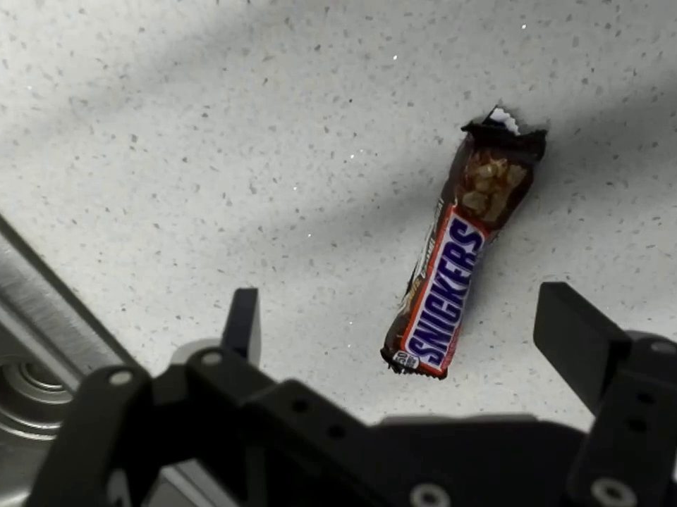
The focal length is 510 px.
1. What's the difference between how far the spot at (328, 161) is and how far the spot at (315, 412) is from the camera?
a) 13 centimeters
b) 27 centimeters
a) 13 centimeters
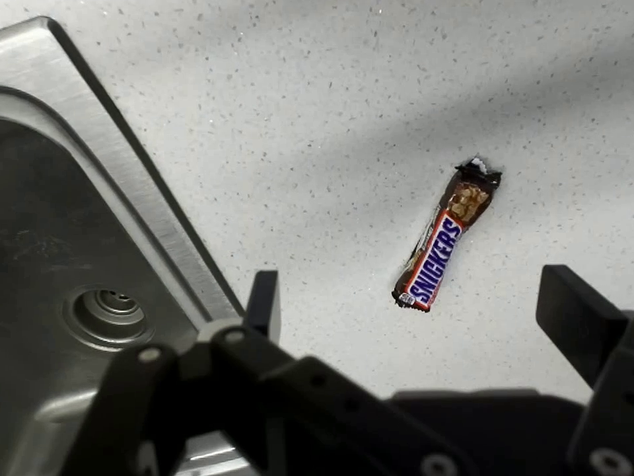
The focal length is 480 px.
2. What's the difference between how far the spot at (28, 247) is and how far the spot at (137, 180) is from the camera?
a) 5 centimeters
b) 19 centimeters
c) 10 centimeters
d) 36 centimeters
b) 19 centimeters
